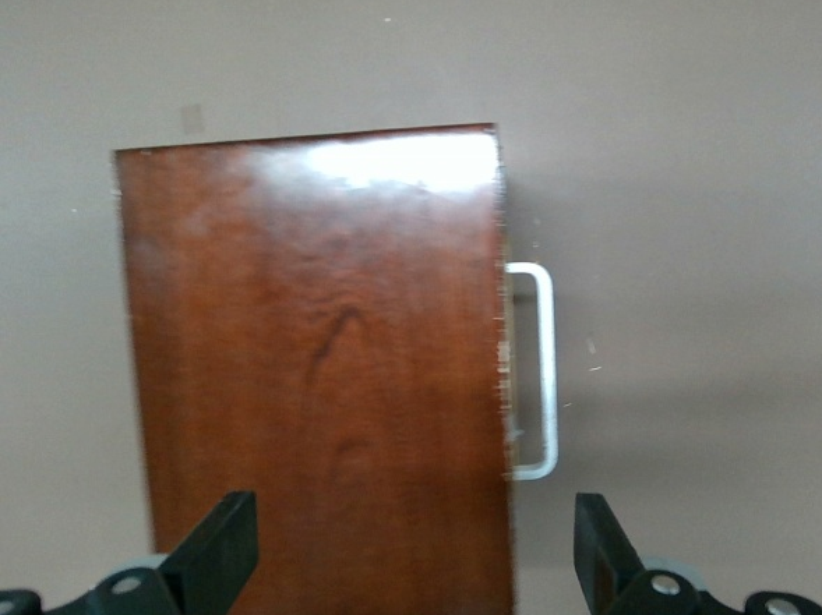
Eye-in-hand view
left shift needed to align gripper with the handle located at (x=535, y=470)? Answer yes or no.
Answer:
No.
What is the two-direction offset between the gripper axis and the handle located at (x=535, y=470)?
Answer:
You'd move 74mm to the right and 89mm down.
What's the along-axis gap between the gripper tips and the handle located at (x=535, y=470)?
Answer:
242mm or so.
